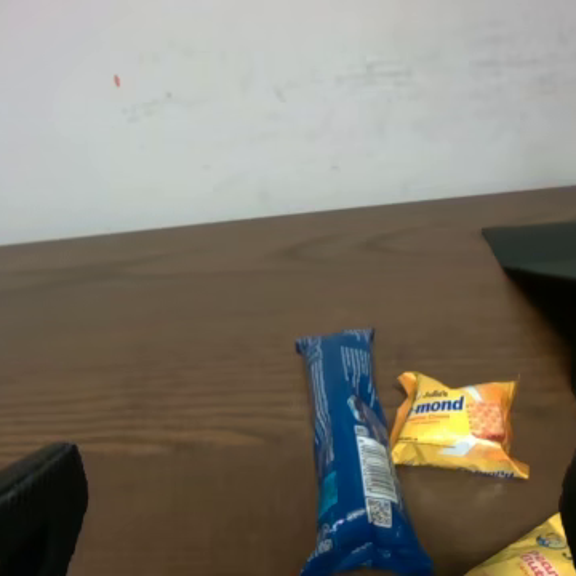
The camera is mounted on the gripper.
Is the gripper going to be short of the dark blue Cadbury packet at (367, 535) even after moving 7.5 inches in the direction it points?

No.

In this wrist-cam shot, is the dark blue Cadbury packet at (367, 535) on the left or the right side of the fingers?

Right.

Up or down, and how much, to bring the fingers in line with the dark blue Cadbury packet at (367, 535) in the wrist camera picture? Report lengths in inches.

Down 4.8 inches.

